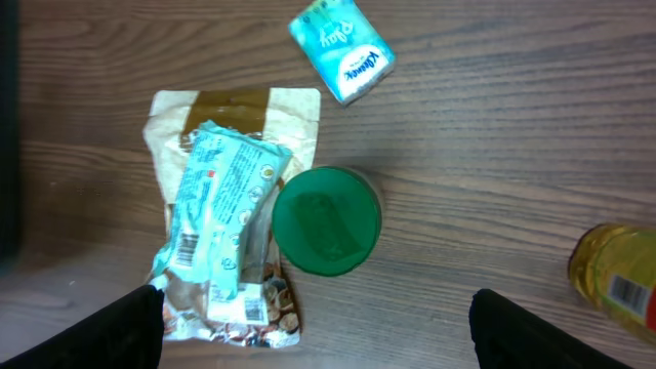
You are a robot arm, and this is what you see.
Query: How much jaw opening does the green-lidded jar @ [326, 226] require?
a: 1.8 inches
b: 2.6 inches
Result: b
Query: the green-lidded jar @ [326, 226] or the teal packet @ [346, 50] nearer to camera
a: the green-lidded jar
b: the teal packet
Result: a
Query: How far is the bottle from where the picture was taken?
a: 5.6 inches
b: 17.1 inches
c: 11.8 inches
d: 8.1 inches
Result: d
